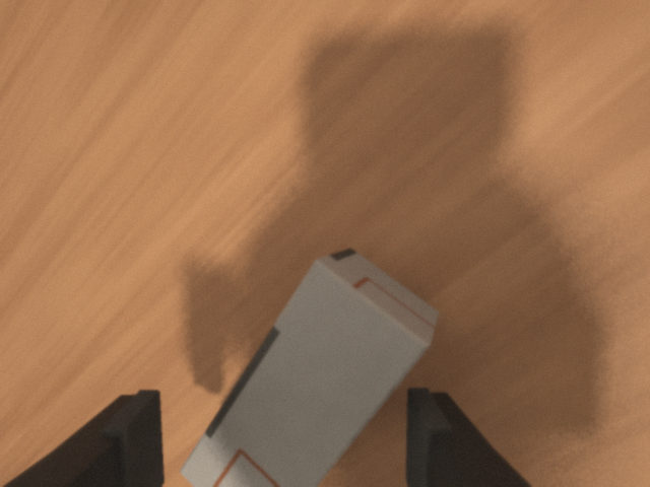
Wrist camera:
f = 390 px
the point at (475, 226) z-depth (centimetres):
10.8
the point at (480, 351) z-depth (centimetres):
11.0
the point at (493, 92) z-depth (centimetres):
10.4
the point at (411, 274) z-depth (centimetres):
11.5
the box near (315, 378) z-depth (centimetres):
9.4
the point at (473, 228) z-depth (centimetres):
10.8
